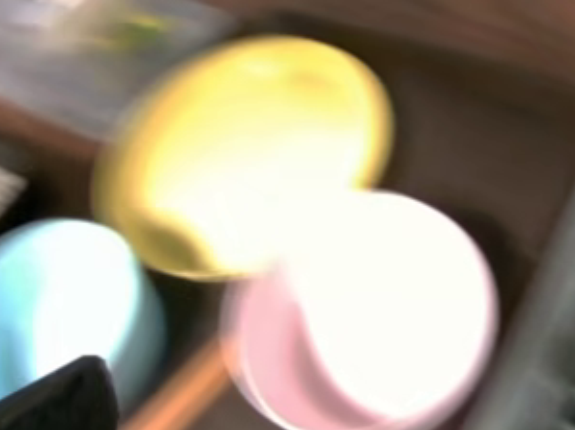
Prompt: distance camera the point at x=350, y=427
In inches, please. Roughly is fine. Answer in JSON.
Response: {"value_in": 12}

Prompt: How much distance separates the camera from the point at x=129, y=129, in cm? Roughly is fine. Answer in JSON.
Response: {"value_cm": 46}

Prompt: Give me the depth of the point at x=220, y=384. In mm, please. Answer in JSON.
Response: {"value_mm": 347}

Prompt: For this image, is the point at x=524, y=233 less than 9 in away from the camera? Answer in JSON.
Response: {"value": false}

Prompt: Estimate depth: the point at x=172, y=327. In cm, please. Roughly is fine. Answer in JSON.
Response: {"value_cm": 38}

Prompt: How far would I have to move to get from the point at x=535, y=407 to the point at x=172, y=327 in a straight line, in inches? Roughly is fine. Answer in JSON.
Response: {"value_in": 9}

